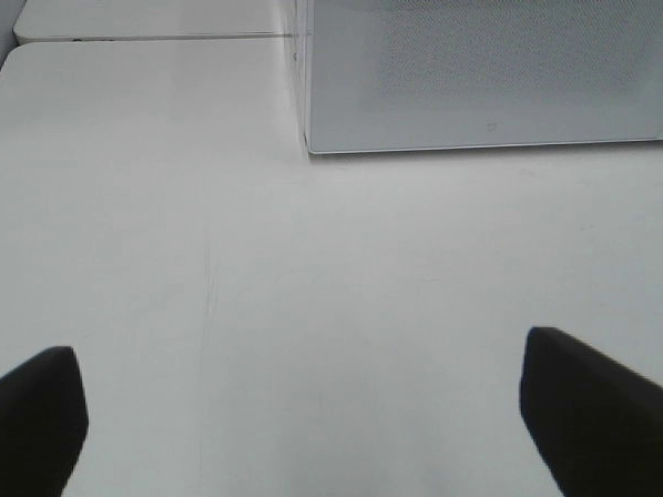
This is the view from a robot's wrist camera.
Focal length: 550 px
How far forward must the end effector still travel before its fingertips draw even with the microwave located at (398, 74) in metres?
Along the tool axis, the microwave located at (398, 74) sits beyond the tool tip by 0.410 metres.
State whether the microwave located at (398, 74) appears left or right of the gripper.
Relative to the gripper, the microwave located at (398, 74) is on the right.
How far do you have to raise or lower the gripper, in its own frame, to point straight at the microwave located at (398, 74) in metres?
Looking through the wrist camera, the vertical separation between the gripper's forward line and the microwave located at (398, 74) is 0.038 metres up.
